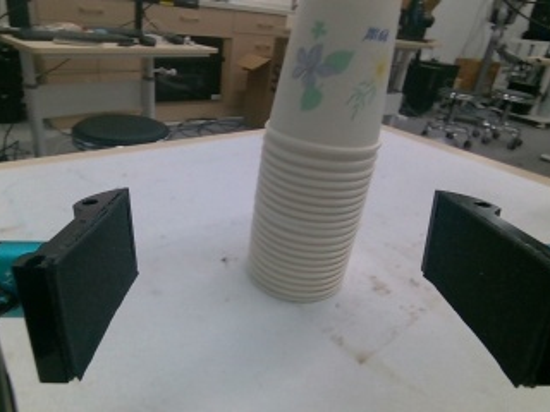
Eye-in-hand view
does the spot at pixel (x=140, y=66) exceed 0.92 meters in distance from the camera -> yes
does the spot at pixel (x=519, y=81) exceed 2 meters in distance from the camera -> yes
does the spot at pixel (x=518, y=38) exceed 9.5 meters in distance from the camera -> no
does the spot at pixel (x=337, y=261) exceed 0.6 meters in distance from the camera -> no
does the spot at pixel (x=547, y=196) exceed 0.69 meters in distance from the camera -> no
